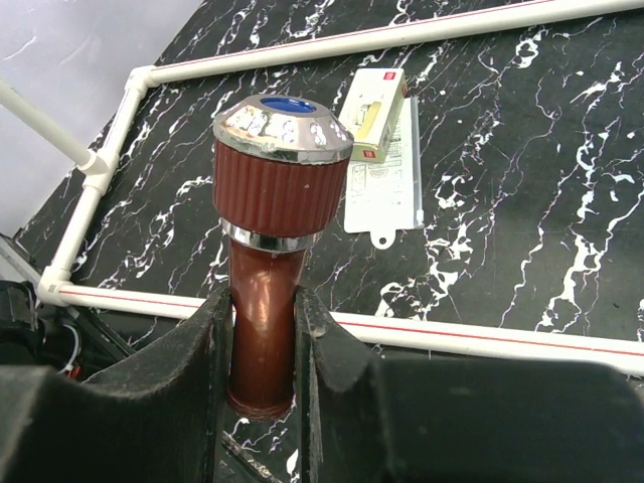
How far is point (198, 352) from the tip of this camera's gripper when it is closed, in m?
0.061

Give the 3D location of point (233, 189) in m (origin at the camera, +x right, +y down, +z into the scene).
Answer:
(-0.023, -0.013, 0.111)

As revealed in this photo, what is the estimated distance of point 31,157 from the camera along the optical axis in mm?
694

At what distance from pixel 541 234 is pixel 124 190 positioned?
21.25 inches

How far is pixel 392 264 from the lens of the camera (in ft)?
1.466

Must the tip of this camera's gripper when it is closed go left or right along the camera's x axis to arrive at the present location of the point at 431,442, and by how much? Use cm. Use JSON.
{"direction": "right", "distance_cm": 2.8}

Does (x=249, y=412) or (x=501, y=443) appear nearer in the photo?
(x=501, y=443)

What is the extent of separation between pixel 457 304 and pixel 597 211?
14.9 cm

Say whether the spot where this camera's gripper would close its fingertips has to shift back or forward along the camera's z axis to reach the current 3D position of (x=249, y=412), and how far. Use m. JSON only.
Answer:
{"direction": "back", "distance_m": 0.025}

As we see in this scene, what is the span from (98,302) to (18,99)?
0.865 feet

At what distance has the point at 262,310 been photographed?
124 mm

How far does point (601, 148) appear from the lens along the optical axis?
43.4 cm

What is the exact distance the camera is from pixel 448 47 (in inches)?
21.48

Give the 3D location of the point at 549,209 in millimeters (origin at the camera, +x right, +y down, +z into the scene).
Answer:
(211, -29, 422)

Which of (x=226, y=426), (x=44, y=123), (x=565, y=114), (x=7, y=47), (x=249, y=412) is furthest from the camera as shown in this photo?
(x=7, y=47)

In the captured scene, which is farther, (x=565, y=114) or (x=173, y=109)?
(x=173, y=109)

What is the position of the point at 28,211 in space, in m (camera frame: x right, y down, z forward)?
(-0.488, -0.050, 0.684)

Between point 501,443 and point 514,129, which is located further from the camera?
point 514,129

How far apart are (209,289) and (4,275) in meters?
0.388

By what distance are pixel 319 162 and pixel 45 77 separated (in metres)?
0.753

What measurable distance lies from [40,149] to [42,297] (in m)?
0.296

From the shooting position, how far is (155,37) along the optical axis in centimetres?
80.2

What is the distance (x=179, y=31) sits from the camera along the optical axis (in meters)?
0.753

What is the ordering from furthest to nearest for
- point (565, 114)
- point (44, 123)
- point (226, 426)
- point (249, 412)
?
1. point (44, 123)
2. point (565, 114)
3. point (226, 426)
4. point (249, 412)

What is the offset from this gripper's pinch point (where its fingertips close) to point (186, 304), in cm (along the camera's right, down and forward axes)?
(-13.2, 5.1, 32.9)

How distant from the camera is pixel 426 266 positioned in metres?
0.435

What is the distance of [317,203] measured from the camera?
0.372 feet
